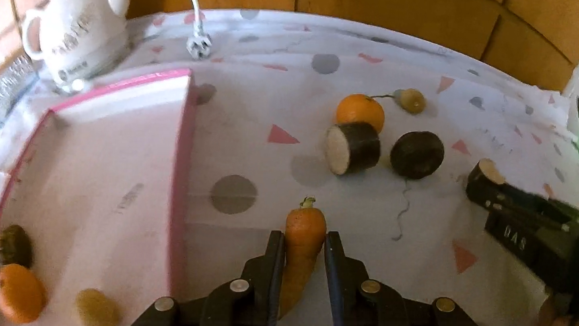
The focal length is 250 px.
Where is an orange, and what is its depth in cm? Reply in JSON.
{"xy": [357, 107], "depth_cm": 18.7}
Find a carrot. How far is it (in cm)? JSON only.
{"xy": [305, 227], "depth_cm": 11.0}
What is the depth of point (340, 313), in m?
0.065
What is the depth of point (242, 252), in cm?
12.8
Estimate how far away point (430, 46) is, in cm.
35.7
